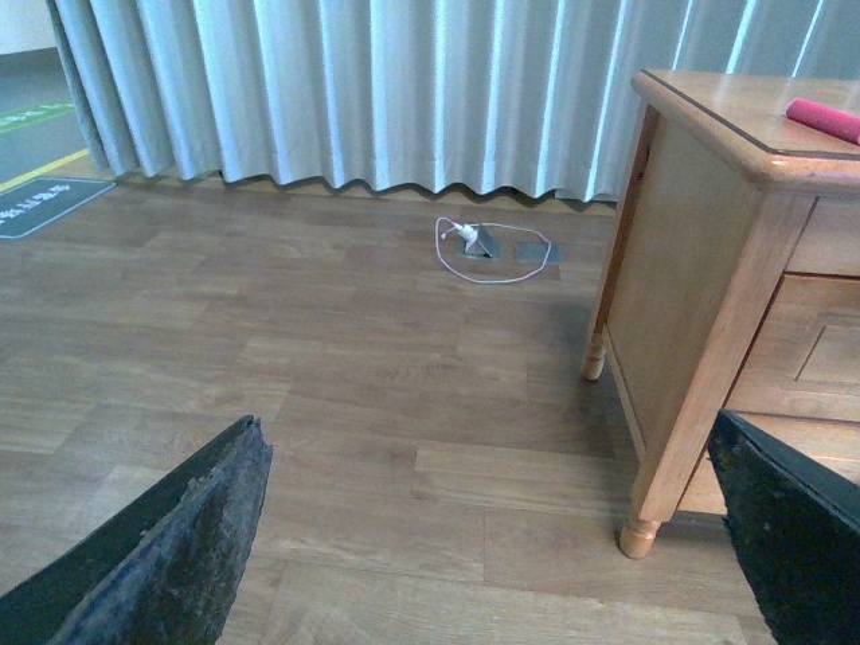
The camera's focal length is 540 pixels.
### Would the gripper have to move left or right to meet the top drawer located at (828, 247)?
right

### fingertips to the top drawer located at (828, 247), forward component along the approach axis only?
31.3 cm

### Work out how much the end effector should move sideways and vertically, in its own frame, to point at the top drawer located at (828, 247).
right 30.3 cm, down 8.5 cm

